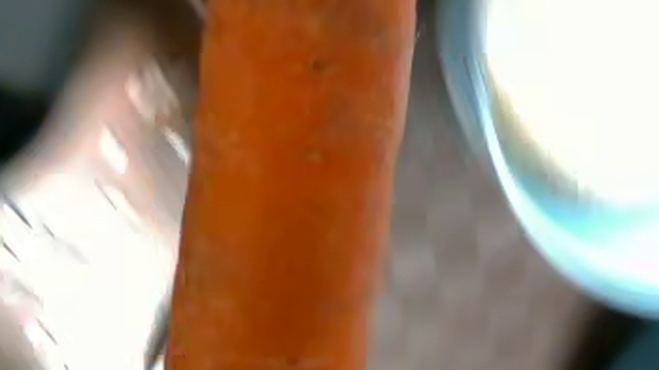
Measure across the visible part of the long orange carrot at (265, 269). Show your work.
Real span ≈ 2.4 cm
Edge pixels: (180, 259), (375, 282)
Apparent span = √((375 - 180)² + (282 - 259)²) = 196 px
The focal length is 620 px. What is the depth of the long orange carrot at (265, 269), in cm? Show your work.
Depth = focal length × real span / apparent span = 620 × 2.4 / 196 = 7.6 cm
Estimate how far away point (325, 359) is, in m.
0.073
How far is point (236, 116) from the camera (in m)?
0.072
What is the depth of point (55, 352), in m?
0.171
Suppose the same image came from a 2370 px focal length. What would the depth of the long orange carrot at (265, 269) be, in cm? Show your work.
Depth = focal length × real span / apparent span = 2370 × 2.4 / 196 = 29.0 cm
